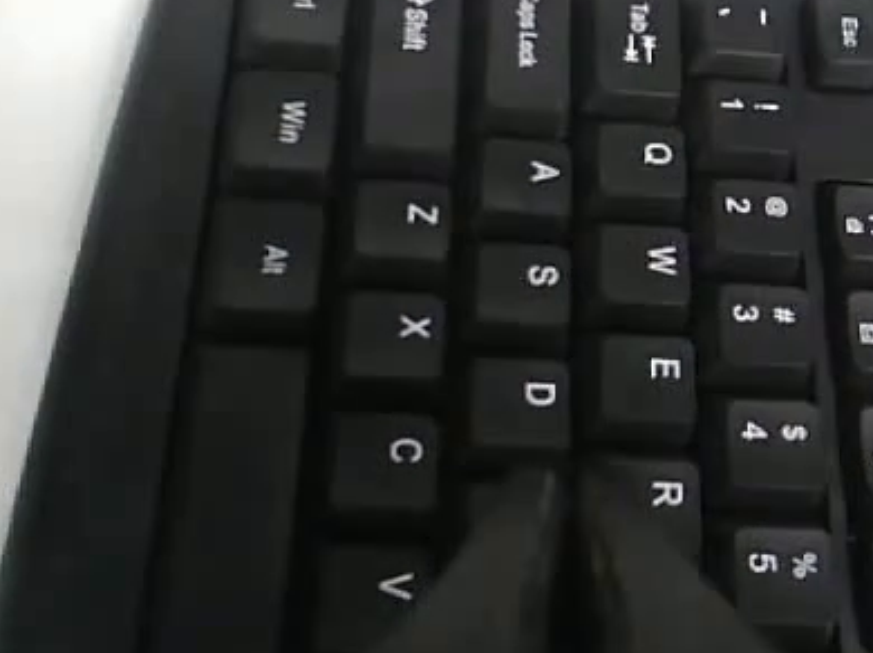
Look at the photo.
**gripper pushed 9 cm where it points... still short of the keyboard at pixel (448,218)?**
no

**Which side of the fingers is the keyboard on, and how far over in centimeters?**
left: 1.7 cm

**up or down, end-effector frame, gripper line to the keyboard, how far
Report lengths in centimeters.**
up: 2.4 cm

